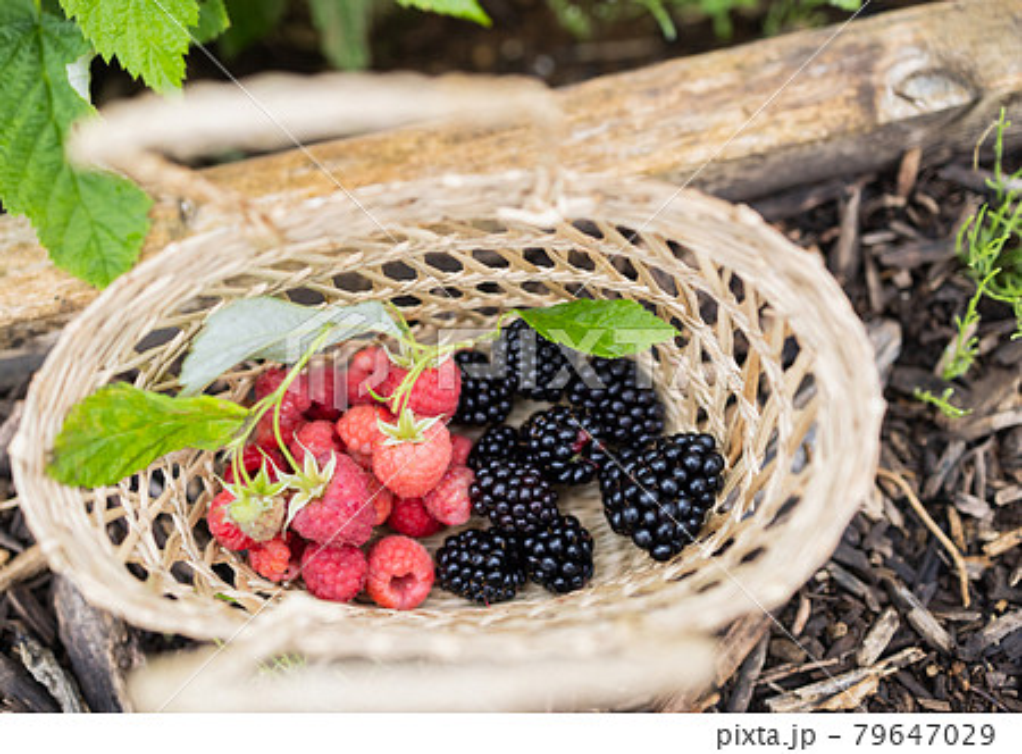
### How far does the wood chip @ column 843, row 687 extend at its longest, in cm?
4.6 cm

### How far off is the red raspberry @ column 339, row 507 from the wood chip @ column 843, row 687, in cm?
15.3 cm

### How wide does the red raspberry @ column 339, row 507 measure, in cm?
2.1 cm

### Do you know how wide the blackberry @ column 662, row 491 is, in cm?
2.8 cm

